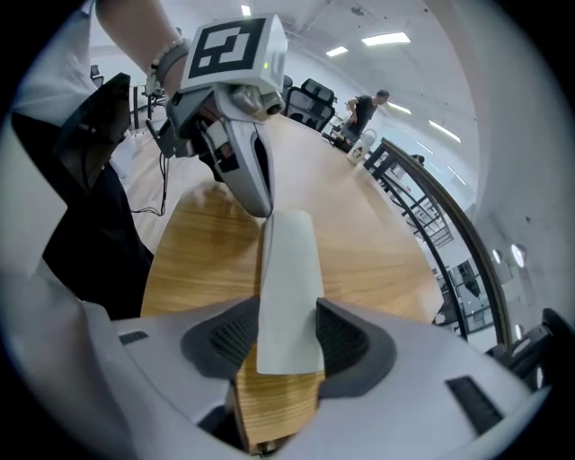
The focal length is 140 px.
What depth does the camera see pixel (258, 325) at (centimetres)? 9.4 centimetres
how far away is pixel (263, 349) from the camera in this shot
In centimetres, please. 8.7 centimetres
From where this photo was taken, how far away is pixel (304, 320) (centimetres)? 10.1 centimetres
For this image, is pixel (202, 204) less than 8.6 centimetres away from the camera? no
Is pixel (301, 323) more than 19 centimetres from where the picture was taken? no
